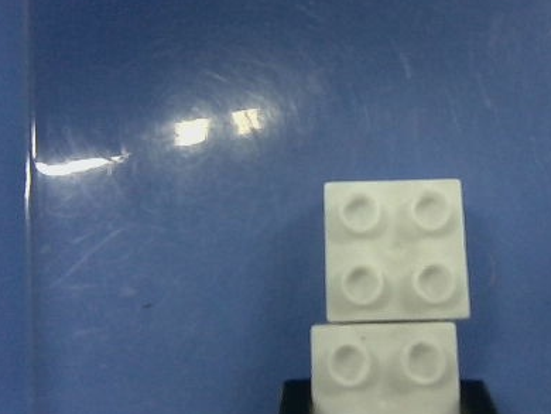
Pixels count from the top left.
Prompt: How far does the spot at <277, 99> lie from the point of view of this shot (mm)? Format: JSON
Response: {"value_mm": 179}

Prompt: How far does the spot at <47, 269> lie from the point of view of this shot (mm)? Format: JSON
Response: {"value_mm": 175}

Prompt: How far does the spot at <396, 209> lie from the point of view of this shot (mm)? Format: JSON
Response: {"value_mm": 146}

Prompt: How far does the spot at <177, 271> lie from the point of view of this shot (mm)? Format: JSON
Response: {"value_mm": 171}

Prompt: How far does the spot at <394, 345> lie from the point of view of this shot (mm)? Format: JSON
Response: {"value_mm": 141}

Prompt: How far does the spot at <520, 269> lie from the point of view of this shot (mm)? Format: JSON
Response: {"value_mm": 162}

